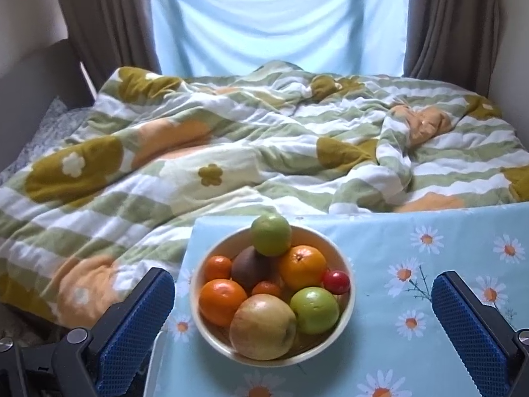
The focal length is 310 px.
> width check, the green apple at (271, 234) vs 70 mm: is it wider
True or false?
false
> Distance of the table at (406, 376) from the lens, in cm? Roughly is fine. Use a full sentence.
The camera sees the table at (406, 376) at a depth of 28 cm.
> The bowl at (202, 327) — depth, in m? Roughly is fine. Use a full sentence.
The depth of the bowl at (202, 327) is 0.30 m.
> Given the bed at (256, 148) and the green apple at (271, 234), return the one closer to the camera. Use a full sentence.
Of the bed at (256, 148) and the green apple at (271, 234), nearest the camera position is the green apple.
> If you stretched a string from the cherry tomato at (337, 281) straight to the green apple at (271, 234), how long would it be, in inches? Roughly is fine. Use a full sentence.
Measured point to point, the cherry tomato at (337, 281) and the green apple at (271, 234) are 4 in apart.
